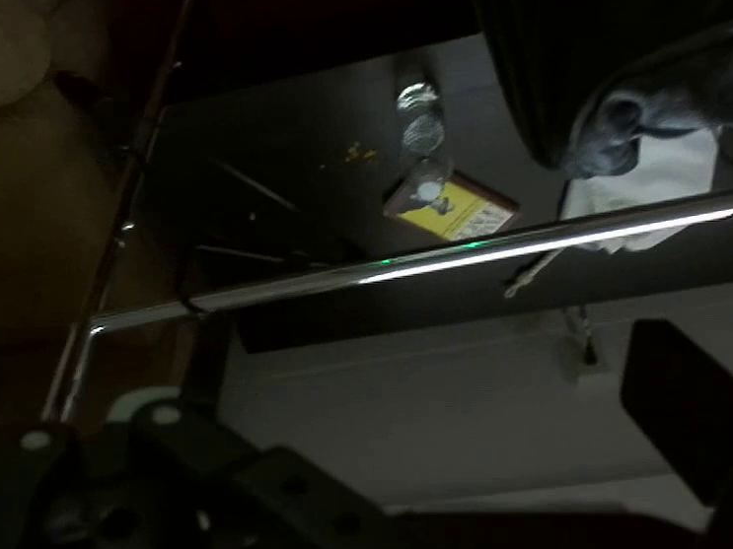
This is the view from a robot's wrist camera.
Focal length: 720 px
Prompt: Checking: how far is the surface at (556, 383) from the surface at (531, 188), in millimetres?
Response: 700 mm

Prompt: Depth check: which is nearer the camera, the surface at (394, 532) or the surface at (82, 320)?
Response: The surface at (394, 532)

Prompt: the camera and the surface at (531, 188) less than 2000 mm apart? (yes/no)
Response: Yes

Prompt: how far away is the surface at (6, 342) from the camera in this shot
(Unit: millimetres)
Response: 1298 mm

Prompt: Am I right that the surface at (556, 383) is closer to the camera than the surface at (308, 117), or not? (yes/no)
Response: No

